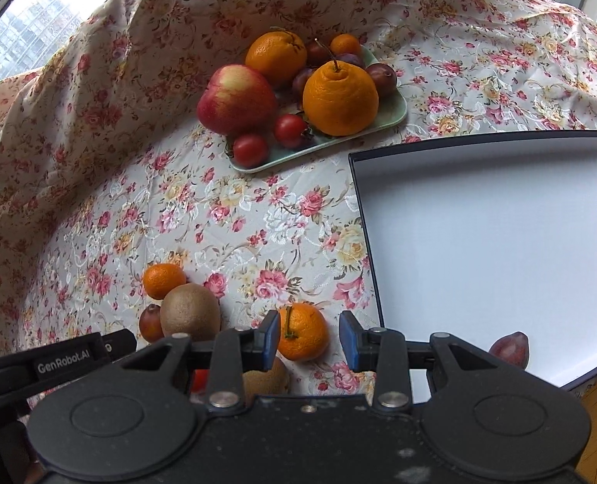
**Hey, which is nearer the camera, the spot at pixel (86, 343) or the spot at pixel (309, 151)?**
the spot at pixel (86, 343)

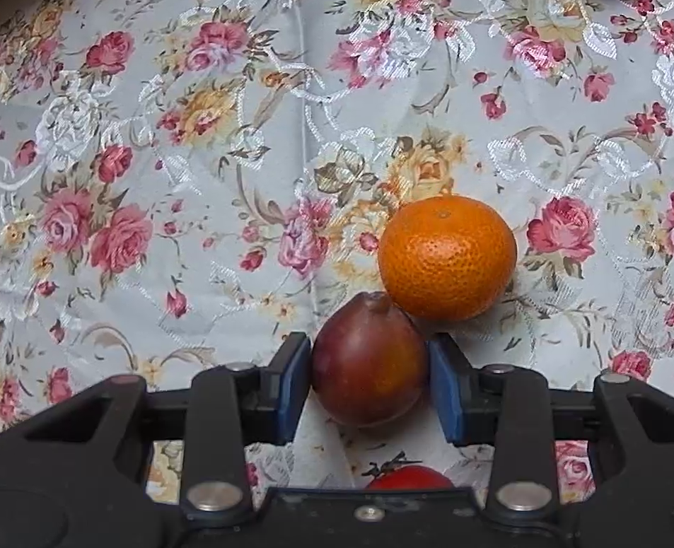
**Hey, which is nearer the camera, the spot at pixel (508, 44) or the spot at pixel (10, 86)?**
the spot at pixel (508, 44)

